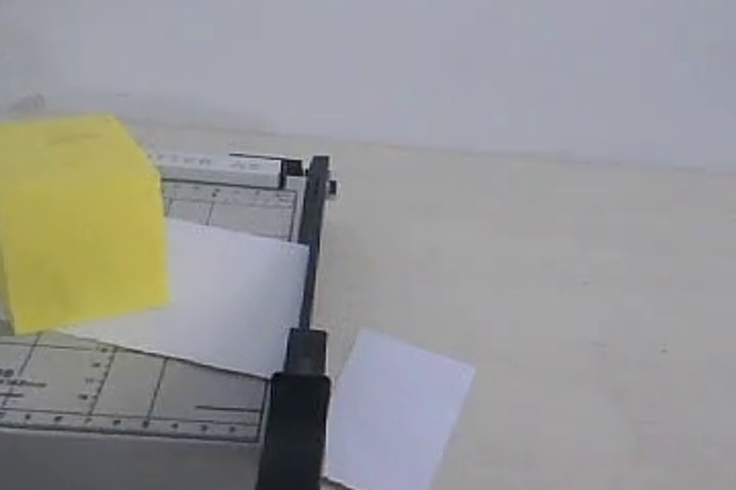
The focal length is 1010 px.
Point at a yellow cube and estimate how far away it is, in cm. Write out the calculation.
Pixel: (66, 187)
Edges: (52, 120), (89, 318)
Apparent size = √((89 - 52)² + (318 - 120)²) = 201 px
Actual size ≈ 8.1 cm
Distance from the camera = focal length · actual size / apparent size = 1010 · 8.1 / 201 = 40.7 cm
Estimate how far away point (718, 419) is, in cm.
46.3
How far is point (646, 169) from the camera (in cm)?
69.6
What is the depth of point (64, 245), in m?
0.386
